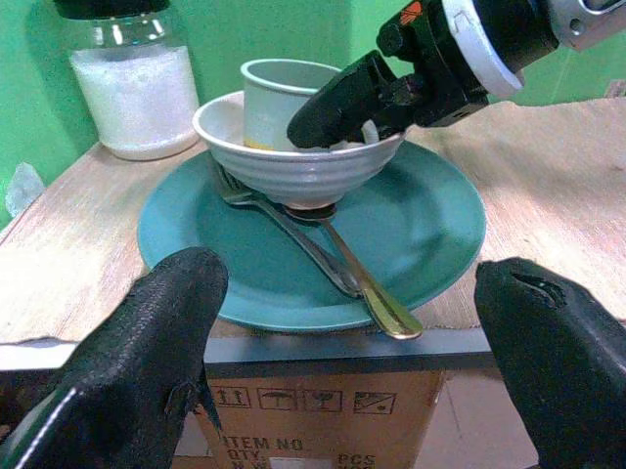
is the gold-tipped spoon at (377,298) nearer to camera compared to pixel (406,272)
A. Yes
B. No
A
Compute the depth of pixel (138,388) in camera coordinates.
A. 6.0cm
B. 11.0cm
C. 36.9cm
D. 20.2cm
A
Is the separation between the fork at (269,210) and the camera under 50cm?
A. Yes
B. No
A
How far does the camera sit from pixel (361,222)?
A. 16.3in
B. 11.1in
B
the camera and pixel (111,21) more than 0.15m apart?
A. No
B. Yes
B
